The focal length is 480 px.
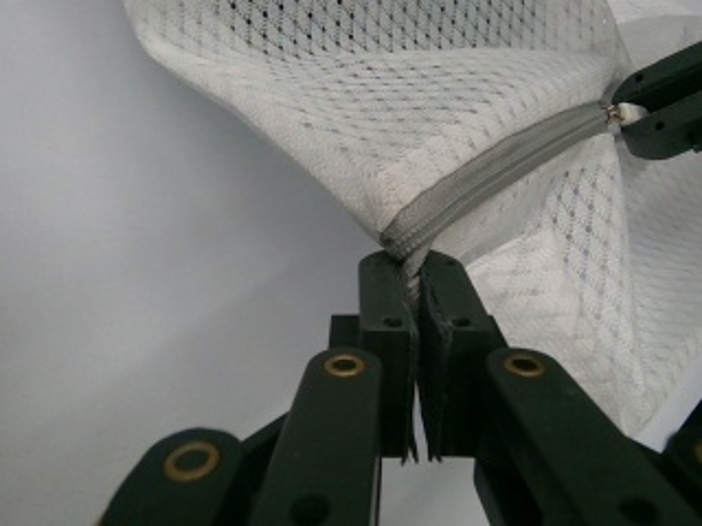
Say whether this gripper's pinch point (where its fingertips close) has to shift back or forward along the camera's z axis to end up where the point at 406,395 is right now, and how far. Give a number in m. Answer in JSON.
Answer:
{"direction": "back", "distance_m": 0.034}

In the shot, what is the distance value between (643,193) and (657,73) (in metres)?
0.069

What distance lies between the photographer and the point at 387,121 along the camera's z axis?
0.449 ft

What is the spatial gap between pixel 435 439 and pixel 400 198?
4.9 cm

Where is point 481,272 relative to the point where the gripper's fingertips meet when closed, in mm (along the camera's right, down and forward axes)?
(21, -5, 5)

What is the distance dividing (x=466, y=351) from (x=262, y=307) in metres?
0.096

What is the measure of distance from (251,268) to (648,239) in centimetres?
16.7

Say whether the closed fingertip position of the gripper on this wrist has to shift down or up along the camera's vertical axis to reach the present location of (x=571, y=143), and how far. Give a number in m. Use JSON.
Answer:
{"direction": "up", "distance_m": 0.044}

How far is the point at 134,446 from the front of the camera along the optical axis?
130 mm

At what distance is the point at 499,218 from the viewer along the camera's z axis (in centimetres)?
12.4

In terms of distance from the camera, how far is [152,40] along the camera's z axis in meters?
0.184

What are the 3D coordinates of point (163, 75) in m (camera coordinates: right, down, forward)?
(-0.086, -0.086, 0.218)

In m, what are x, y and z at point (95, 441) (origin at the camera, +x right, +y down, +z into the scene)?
(-0.069, 0.049, 0.129)

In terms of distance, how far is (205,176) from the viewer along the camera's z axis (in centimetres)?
18.8

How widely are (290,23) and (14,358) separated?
5.39 inches

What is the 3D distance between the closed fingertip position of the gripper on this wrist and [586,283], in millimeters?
52

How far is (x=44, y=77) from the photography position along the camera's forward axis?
20.6cm

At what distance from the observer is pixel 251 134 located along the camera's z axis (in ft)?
0.671

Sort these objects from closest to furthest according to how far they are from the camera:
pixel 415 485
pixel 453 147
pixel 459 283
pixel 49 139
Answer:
1. pixel 459 283
2. pixel 453 147
3. pixel 415 485
4. pixel 49 139

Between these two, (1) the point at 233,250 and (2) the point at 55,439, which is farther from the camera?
(1) the point at 233,250

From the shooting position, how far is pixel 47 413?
0.431ft

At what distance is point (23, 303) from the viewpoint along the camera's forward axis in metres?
0.148

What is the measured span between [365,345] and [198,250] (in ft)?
0.351

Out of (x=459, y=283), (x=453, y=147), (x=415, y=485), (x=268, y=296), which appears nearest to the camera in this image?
(x=459, y=283)

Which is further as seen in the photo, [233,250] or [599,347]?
[233,250]

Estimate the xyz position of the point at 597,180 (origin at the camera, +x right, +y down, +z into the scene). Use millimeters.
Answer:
(75, -25, 143)

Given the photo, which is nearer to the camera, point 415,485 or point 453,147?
point 453,147
